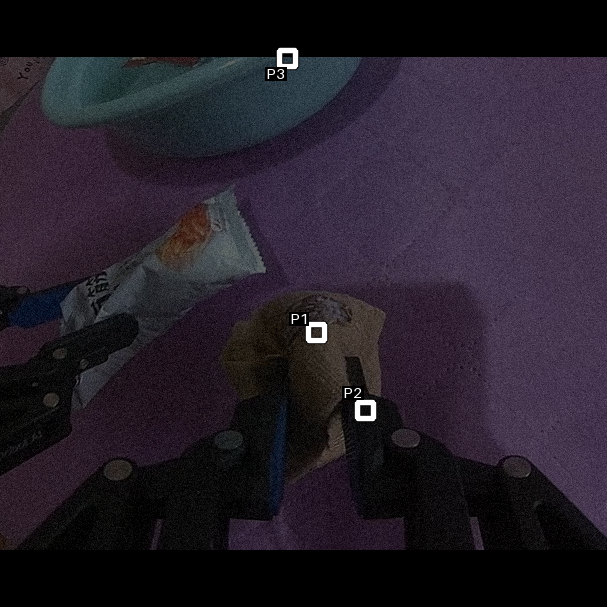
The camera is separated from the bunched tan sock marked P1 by 11.1 cm.
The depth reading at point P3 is 14.5 cm.
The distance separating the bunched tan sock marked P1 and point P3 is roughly 13.0 cm.
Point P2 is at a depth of 8.8 cm.
